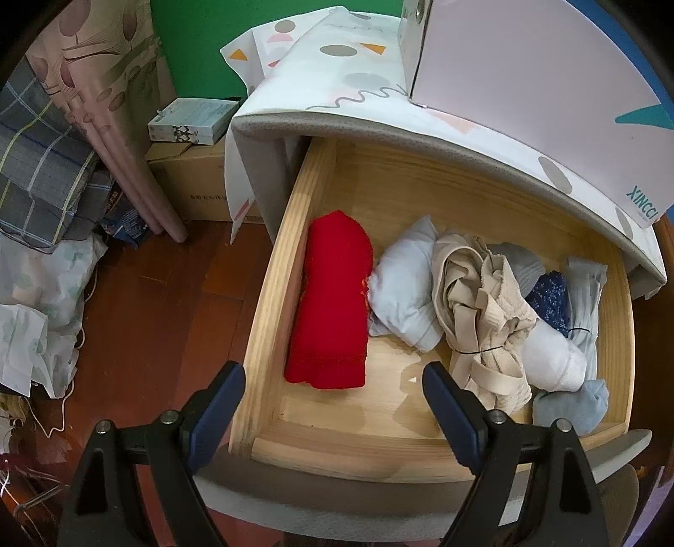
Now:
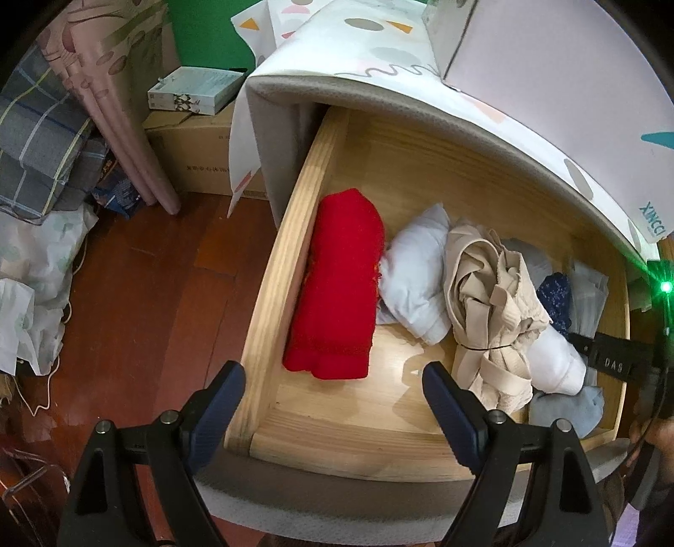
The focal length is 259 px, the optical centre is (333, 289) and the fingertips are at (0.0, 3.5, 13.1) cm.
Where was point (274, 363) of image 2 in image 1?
[274, 375]
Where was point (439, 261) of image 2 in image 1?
[426, 272]
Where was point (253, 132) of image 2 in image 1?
[243, 166]
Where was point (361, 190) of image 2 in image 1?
[348, 211]
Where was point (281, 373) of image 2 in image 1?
[282, 386]
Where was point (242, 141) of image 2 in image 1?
[235, 174]
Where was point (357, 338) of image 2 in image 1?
[351, 348]
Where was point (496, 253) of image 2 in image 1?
[481, 258]
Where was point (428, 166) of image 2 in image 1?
[417, 180]
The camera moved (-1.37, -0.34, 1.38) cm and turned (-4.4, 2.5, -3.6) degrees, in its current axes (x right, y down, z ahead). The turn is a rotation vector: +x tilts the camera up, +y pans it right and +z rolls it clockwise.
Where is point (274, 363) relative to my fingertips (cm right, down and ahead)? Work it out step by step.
Match in image 1: (274, 375)
Lens distortion: too large to triangulate
Estimated depth ≈ 14.5 cm
Right of the camera ≈ -3.5 cm
Down from the camera ≈ 4.4 cm
Offset = (right, down, depth) - fingertips = (-3.5, 4.4, 14.5) - (0.0, 3.5, 13.1) = (-3.5, 0.9, 1.4) cm
Is that point where the fingertips would close? maybe
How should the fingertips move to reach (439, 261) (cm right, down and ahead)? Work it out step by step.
Match in image 1: (426, 272)
Lens distortion: too large to triangulate
Estimated depth ≈ 18.6 cm
Right of the camera ≈ 8.1 cm
Down from the camera ≈ -2.1 cm
Offset = (right, down, depth) - fingertips = (8.1, -2.1, 18.6) - (0.0, 3.5, 13.1) = (8.1, -5.6, 5.5) cm
Is that point where the fingertips would close? no
